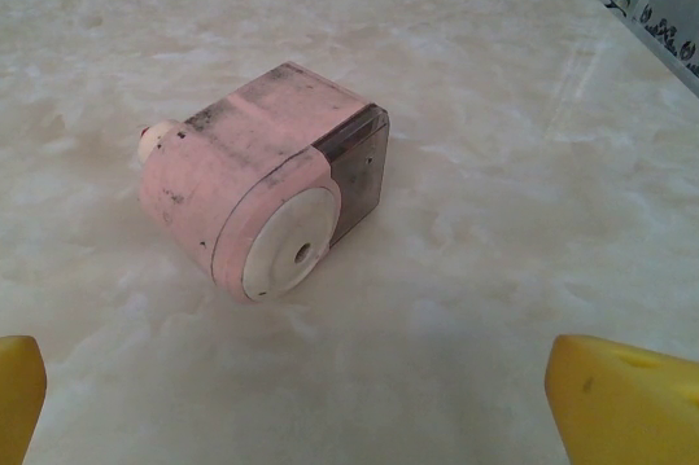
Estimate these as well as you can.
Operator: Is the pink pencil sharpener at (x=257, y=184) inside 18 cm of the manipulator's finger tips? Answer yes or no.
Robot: yes
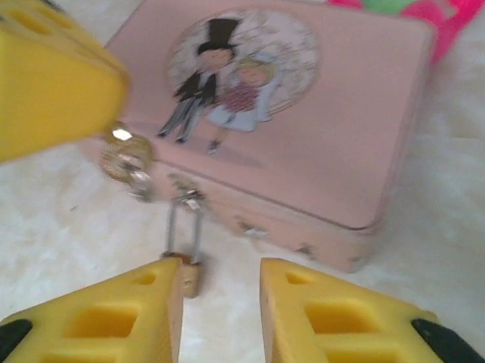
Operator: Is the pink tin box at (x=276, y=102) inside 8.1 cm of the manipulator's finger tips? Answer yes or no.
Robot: no
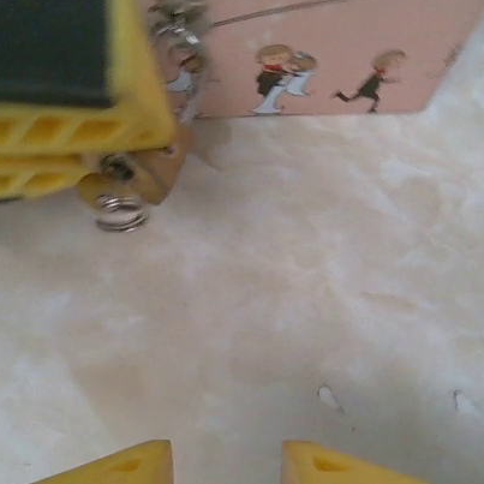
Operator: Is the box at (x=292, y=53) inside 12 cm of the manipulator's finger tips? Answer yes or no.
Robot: no
